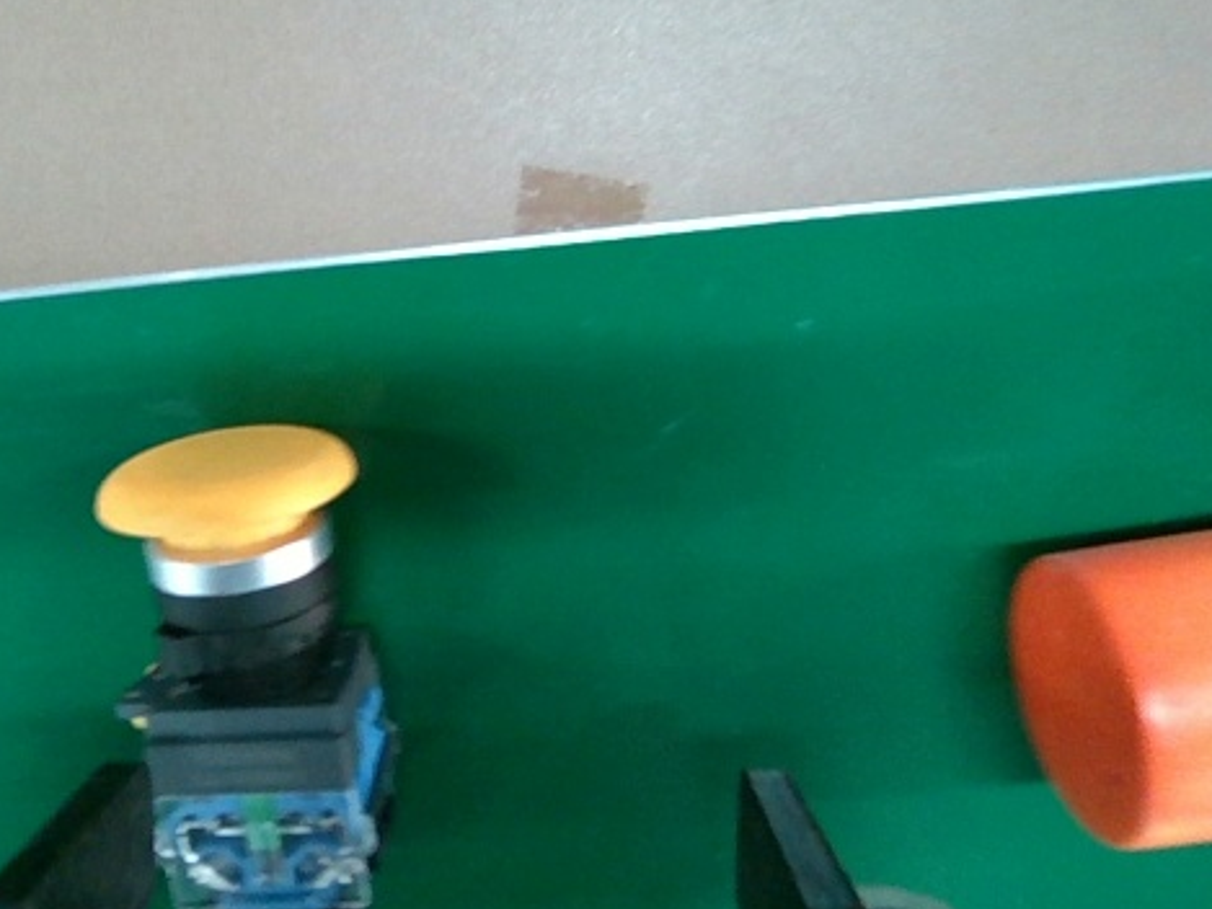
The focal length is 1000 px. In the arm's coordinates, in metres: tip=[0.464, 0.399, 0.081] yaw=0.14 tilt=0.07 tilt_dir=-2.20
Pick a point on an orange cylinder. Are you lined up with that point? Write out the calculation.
Orange cylinder: at (1177, 659)
Spot straight below the gripper: (465, 743)
Offset right in the image ≈ 0.109 m
Offset up in the image ≈ 0.027 m
Image right, in the arm's axes = (cos(yaw), sin(yaw)) = (cos(0.14), sin(0.14)) = (0.990, 0.140)
Image up, in the arm's axes = (-sin(yaw), cos(yaw)) = (-0.140, 0.990)
Move = offset right × image right + offset up × image up = 0.109 × (0.990, 0.140) + 0.027 × (-0.140, 0.990) = (0.104, 0.042) m
Target = tip + move = (0.464, 0.399) + (0.104, 0.042) = (0.568, 0.441) m
Length of the move = √(0.104² + 0.042²) = 0.112 m
Lined up (within 0.02 m)? 0.112 ≥ 0.02, so no
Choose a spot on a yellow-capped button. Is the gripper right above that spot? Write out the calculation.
Yellow-capped button: at (218, 494)
Spot straight below the gripper: (465, 743)
Offset right in the image ≈ -0.033 m
Offset up in the image ≈ 0.052 m
Image right, in the arm's axes = (cos(yaw), sin(yaw)) = (cos(0.14), sin(0.14)) = (0.990, 0.140)
Image up, in the arm's axes = (-sin(yaw), cos(yaw)) = (-0.140, 0.990)
Move = offset right × image right + offset up × image up = -0.033 × (0.990, 0.140) + 0.052 × (-0.140, 0.990) = (-0.040, 0.047) m
Target = tip + move = (0.464, 0.399) + (-0.040, 0.047) = (0.424, 0.446) m
Length of the move = √((-0.040)² + 0.047²) = 0.062 m
Lined up (within 0.02 m)? 0.062 ≥ 0.02, so no
